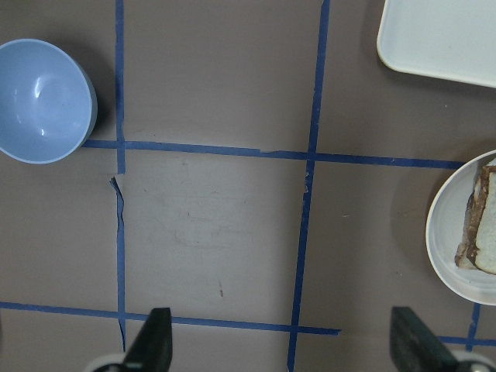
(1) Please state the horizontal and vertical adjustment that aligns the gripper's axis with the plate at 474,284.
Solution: 28.0cm to the right; 10.2cm down.
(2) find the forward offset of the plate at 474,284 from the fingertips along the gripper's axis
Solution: Around 29.6cm.
